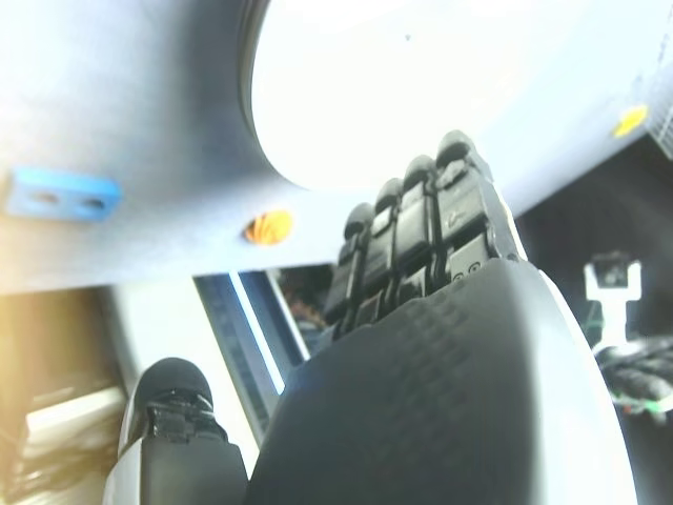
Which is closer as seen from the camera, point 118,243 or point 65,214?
point 65,214

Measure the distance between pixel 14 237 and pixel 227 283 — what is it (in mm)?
417

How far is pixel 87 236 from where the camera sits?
8.10 inches

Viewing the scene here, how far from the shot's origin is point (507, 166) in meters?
0.484

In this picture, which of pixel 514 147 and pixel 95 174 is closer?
pixel 95 174

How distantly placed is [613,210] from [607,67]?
0.744 meters

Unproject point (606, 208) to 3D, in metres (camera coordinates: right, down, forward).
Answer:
(0.685, -0.168, 0.959)

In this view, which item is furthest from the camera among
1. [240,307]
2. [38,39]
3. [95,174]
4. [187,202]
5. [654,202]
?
[654,202]

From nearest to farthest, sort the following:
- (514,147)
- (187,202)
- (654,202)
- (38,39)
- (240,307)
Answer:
(38,39) < (187,202) < (514,147) < (240,307) < (654,202)

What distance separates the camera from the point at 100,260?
232 millimetres

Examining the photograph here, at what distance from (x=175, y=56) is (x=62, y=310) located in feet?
2.087

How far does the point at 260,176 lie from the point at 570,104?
371 mm

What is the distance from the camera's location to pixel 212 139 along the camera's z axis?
19.1 cm

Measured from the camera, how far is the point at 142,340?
501mm

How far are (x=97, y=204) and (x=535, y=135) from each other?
45.5 cm

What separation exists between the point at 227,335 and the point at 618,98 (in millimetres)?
658

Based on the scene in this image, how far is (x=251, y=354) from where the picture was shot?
547mm

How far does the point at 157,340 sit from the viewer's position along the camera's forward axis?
50.7 centimetres

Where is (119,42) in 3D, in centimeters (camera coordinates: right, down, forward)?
(-9.0, -8.5, 12.7)

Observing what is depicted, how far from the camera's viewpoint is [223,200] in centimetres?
24.4

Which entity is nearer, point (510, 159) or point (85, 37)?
point (85, 37)

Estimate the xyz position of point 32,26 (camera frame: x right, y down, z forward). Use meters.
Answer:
(-0.108, -0.080, 0.109)

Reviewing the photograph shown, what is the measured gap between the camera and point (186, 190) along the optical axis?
21.6 cm
